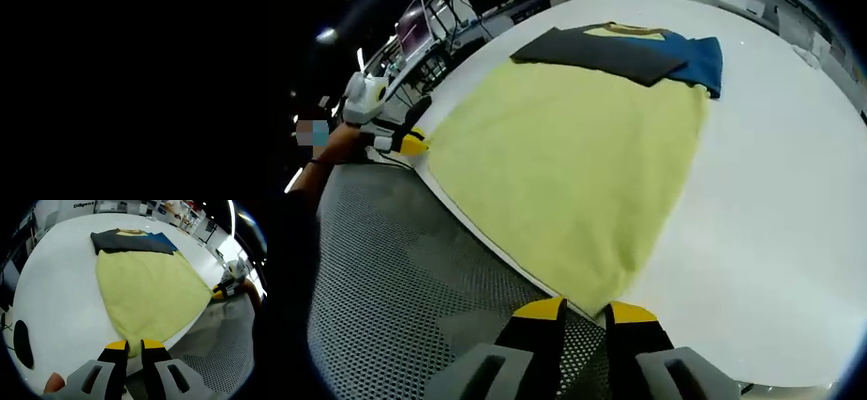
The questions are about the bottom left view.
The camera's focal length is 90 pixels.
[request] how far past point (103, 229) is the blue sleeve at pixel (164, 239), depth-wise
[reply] 0.050 metres
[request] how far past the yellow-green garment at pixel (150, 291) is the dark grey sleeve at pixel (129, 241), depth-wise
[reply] 0.071 metres
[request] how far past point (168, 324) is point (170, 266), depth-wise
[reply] 0.092 metres
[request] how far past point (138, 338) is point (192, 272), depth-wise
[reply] 0.153 metres
